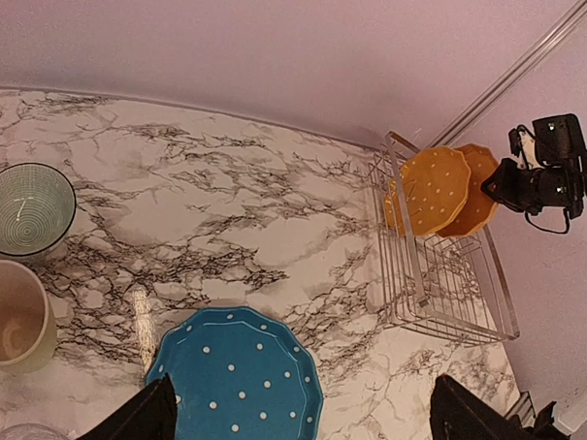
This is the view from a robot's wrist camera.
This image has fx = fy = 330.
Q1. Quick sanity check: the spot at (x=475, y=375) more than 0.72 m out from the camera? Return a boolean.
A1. false

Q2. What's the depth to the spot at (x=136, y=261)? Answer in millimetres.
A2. 346 mm

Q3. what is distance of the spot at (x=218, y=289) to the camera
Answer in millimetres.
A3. 383 mm

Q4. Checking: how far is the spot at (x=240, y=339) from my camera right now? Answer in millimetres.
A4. 347 mm

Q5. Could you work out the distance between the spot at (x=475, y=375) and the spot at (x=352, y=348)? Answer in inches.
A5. 12.9 in

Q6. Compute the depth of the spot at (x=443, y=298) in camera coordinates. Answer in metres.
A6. 0.613 m

